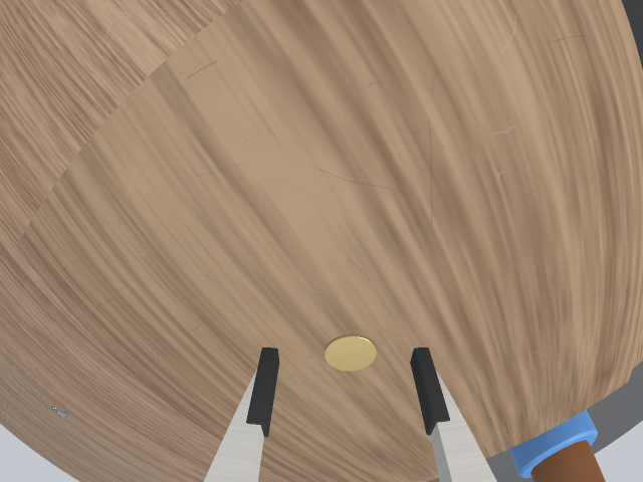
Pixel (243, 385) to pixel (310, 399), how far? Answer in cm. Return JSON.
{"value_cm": 3.9}
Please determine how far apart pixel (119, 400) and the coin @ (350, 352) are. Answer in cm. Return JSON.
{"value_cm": 18.4}
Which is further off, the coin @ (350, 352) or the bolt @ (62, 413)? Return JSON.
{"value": "bolt"}
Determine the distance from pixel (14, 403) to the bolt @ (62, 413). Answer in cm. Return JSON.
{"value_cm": 15.5}
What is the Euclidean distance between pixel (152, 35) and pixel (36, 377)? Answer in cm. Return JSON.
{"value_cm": 30.2}
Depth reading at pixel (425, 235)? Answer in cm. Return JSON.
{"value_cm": 11.8}
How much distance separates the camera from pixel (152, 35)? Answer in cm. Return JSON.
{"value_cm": 8.6}
